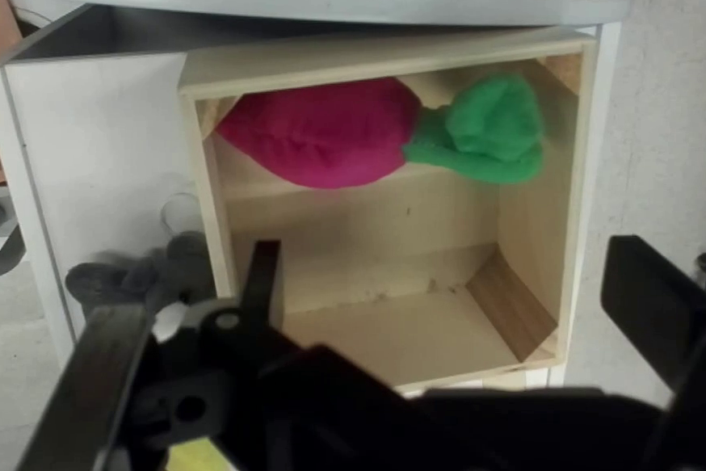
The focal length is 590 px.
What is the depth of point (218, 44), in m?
0.239
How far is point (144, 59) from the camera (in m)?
0.230
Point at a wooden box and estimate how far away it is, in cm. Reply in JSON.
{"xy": [427, 253], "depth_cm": 27.9}
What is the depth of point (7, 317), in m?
1.160
